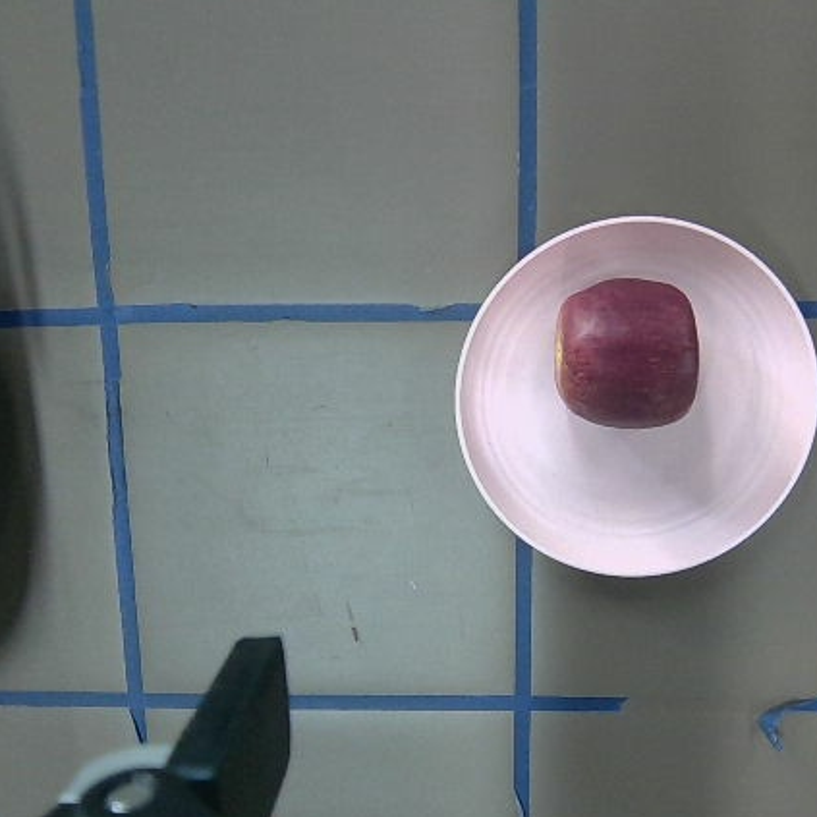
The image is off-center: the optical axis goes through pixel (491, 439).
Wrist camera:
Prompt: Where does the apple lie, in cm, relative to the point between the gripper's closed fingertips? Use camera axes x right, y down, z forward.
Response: [5.3, -8.8, 27.2]

